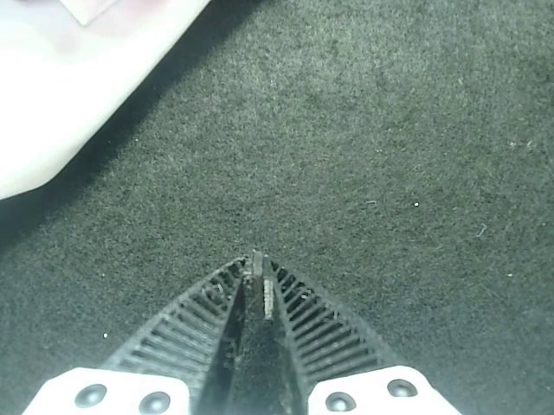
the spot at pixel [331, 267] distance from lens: 145 mm
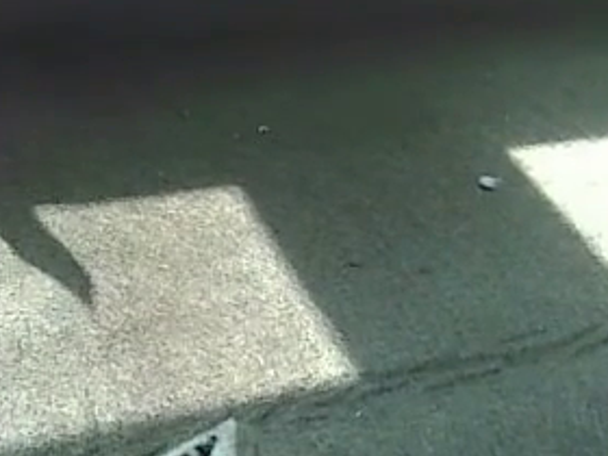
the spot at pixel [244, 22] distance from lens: 542 mm
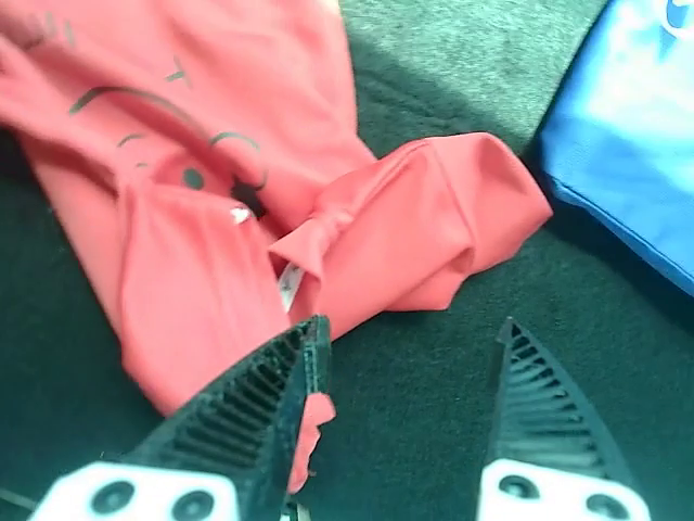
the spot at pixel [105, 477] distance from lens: 76 mm
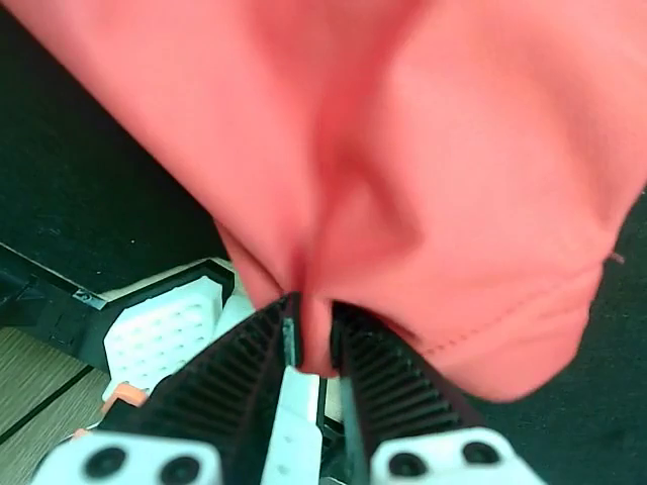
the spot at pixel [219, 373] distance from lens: 99 mm
